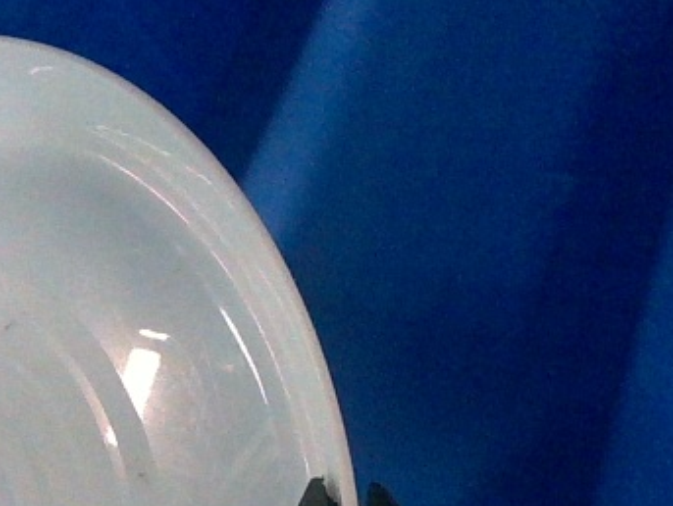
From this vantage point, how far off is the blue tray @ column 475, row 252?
approx. 15.1 inches
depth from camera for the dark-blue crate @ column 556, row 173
approx. 15.4 inches
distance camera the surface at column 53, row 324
approx. 5.0 inches
